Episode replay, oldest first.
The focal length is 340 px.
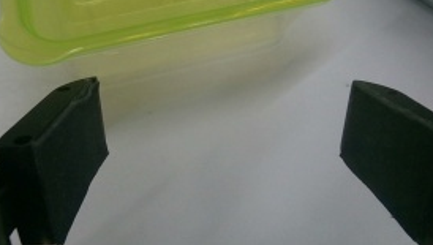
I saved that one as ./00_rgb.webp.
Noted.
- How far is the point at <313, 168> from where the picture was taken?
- 17.4 cm from the camera.
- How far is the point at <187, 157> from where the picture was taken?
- Roughly 16.6 cm.
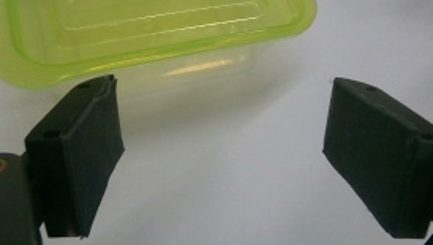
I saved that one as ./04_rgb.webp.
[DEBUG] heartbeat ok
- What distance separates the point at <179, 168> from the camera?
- Estimated at 17.6 cm.
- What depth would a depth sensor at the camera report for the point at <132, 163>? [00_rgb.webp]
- The depth is 16.1 cm.
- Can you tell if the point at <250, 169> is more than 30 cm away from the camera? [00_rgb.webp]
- no
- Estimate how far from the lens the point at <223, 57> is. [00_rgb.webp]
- 19.0 cm.
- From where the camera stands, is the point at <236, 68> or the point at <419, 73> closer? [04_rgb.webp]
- The point at <236, 68> is closer to the camera.
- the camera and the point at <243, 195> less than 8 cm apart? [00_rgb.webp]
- no
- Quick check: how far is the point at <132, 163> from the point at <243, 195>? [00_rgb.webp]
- Roughly 5.5 cm in a straight line.
